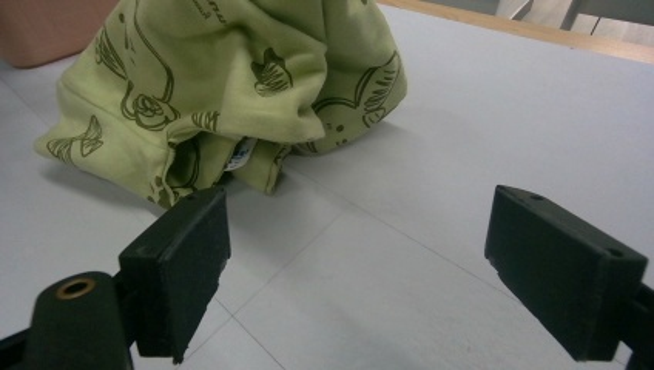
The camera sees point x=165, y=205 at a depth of 0.19 m.
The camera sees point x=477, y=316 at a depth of 0.16 m.
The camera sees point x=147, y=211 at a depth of 0.21 m.
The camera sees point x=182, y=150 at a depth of 0.20 m.
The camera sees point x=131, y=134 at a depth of 0.20 m.
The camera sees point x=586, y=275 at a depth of 0.06 m.
